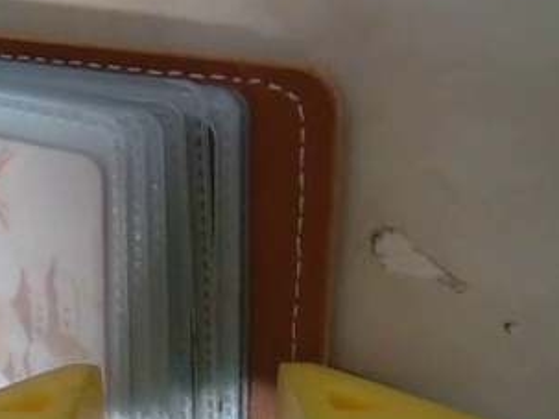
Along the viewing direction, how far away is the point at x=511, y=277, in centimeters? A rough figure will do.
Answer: 9 centimeters
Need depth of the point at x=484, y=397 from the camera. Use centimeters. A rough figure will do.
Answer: 10 centimeters
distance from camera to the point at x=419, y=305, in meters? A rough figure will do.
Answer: 0.09 meters
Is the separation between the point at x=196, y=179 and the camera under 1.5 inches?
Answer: nope
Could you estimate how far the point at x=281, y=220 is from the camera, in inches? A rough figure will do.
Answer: 4 inches
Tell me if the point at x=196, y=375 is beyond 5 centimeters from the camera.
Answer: yep
